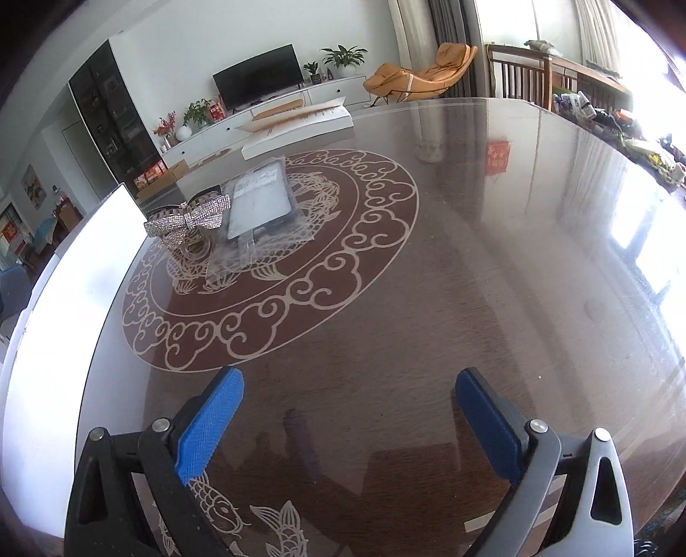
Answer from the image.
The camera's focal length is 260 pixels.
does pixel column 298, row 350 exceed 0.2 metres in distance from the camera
No

